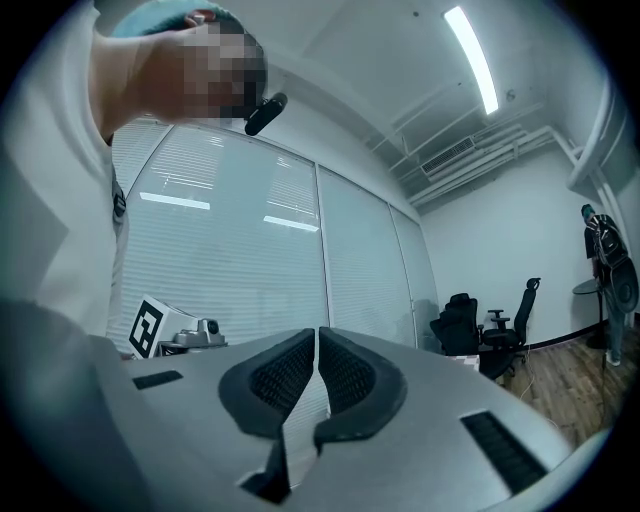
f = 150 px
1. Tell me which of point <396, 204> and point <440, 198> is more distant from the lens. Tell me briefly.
That's point <440, 198>.
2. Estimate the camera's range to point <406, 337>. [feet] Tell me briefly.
4.1 feet.
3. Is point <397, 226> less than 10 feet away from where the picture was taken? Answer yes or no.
yes
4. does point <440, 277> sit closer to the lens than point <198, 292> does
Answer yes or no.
no
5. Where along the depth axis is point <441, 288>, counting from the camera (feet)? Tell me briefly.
It's 7.2 feet away.
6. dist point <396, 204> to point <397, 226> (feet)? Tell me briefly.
Estimated: 1.5 feet.
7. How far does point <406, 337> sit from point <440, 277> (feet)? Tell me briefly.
Roughly 5.5 feet in a straight line.
